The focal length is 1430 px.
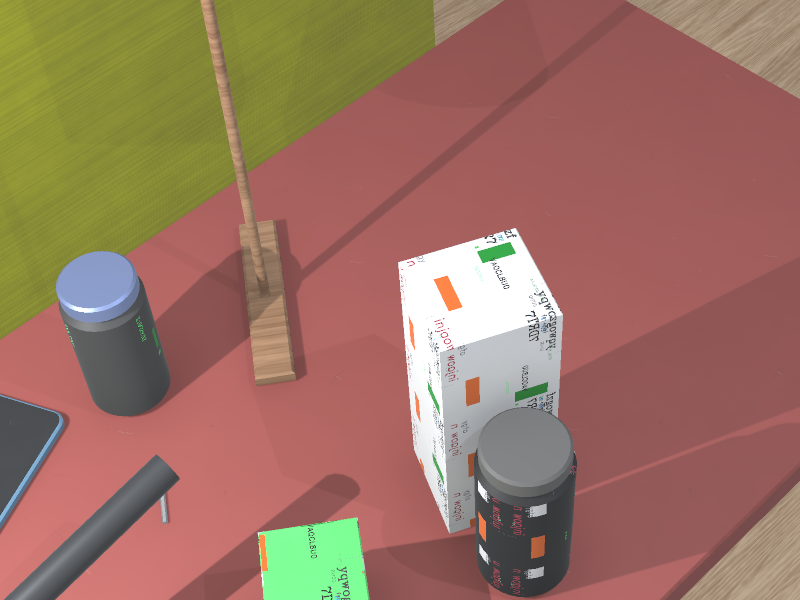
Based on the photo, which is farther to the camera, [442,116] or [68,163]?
[68,163]

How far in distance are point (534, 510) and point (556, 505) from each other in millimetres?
15

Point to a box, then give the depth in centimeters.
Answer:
(474, 355), 84.3 centimeters

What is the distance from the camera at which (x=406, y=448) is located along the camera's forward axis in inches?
40.74

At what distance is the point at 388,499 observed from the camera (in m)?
1.01

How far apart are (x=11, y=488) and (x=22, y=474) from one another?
1.3 cm

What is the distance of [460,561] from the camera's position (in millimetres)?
974

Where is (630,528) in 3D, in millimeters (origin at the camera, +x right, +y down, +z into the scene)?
(158, 157, 983)

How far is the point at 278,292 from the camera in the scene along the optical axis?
1120 millimetres

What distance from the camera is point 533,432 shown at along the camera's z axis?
87.0 centimetres

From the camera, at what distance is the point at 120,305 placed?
38.42 inches

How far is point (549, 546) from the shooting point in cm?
90.3

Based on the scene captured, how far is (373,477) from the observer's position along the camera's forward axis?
1.02 metres

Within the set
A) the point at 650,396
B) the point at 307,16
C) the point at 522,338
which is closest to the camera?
the point at 522,338

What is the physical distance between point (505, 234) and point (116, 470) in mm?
350

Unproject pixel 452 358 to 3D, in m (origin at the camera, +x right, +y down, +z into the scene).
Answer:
(0.031, 0.034, 0.838)

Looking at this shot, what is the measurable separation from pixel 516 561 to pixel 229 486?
0.23 m

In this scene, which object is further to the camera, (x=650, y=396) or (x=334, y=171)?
(x=334, y=171)
